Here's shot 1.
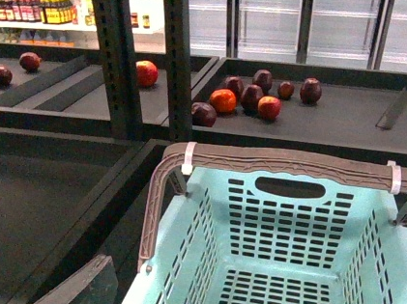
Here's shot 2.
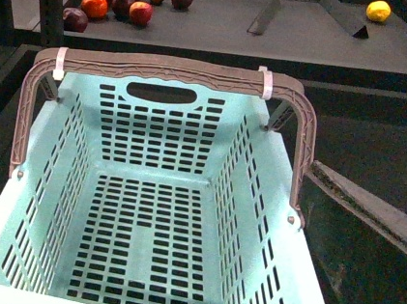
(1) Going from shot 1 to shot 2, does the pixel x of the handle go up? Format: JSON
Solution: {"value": "no"}
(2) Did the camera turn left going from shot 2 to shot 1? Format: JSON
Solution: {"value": "yes"}
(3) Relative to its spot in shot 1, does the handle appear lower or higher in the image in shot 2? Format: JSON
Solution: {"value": "higher"}
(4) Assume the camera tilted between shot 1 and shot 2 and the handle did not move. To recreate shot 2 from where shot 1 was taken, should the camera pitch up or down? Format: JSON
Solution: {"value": "down"}
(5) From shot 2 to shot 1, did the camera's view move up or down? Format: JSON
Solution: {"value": "up"}
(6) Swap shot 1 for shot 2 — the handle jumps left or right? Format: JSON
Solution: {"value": "left"}
